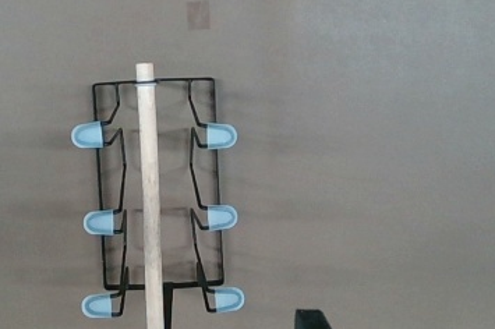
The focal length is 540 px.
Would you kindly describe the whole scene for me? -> A black wire rack with light blue rounded tips on its prongs is on the left side of a plain grey-brown surface. A pale rod runs along the middle of the rack, and most of the right side of the picture is empty.
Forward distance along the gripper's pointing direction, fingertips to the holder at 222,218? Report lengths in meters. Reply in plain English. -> Measured along the approach axis, the fingertips are short of the holder at 222,218 by 0.280 meters.
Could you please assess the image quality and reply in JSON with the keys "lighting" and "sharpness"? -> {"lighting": "dim and fairly even", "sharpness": "slightly soft"}
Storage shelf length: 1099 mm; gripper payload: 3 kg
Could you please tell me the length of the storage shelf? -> The storage shelf is 1099 mm long.
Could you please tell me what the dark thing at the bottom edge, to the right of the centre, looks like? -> It is a small black object with a slanted side, cut off by the edge of the picture, and it may be part of the gripper.
